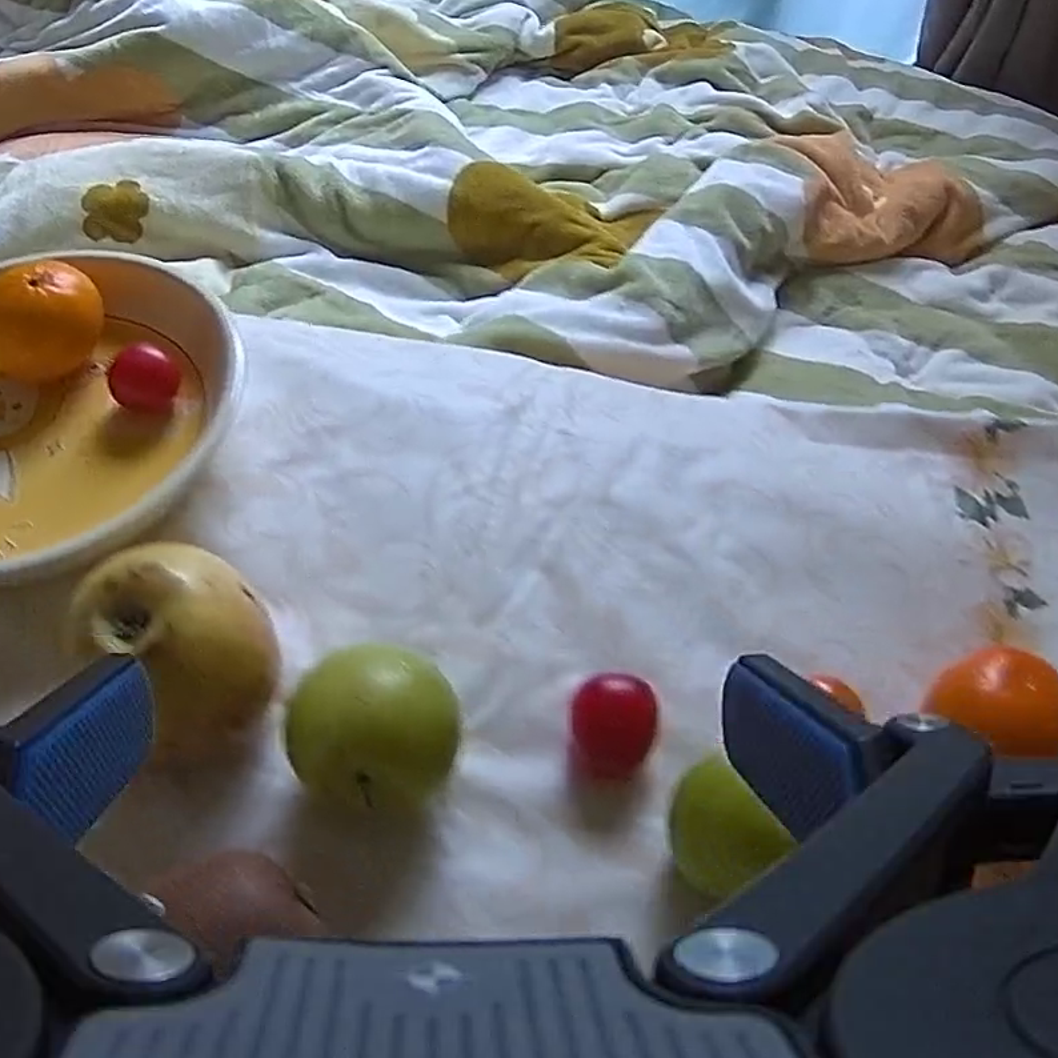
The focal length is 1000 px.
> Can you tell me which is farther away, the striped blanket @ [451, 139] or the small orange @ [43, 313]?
the striped blanket
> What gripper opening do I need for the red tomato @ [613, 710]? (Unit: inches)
1.1 inches
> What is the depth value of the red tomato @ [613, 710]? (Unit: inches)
11.6 inches
